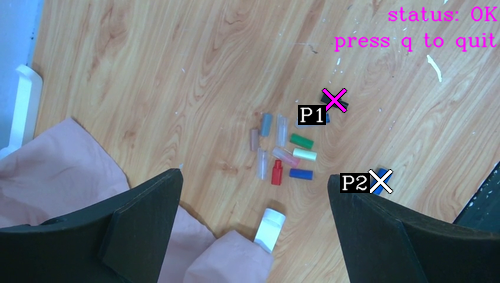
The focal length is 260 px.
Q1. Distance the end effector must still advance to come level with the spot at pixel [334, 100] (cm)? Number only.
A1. 16.5

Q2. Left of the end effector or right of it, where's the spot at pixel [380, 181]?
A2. right

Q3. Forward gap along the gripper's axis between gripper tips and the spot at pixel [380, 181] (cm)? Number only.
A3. 8.6

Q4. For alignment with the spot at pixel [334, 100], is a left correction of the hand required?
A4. no

